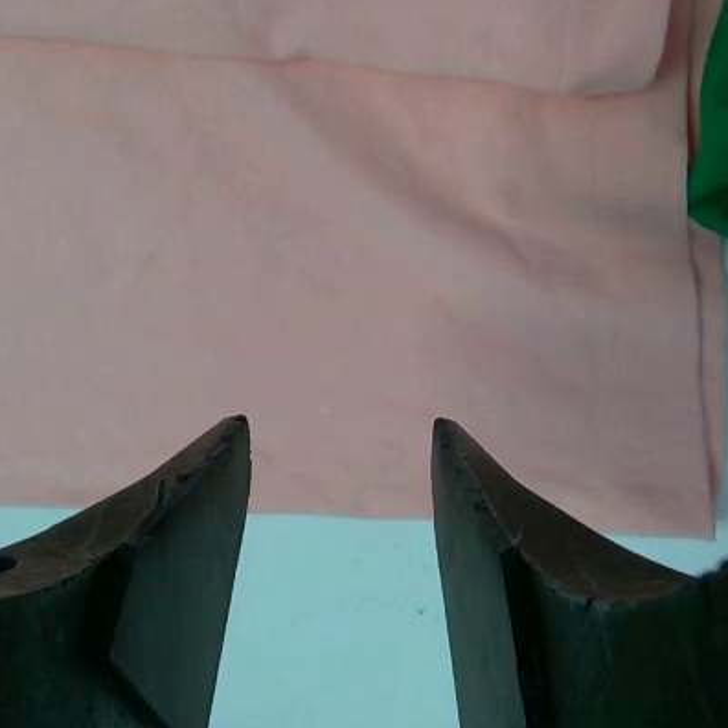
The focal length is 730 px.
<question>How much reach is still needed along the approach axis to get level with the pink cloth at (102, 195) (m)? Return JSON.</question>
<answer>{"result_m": 0.115}</answer>
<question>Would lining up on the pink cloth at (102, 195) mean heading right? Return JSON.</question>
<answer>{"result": false}</answer>
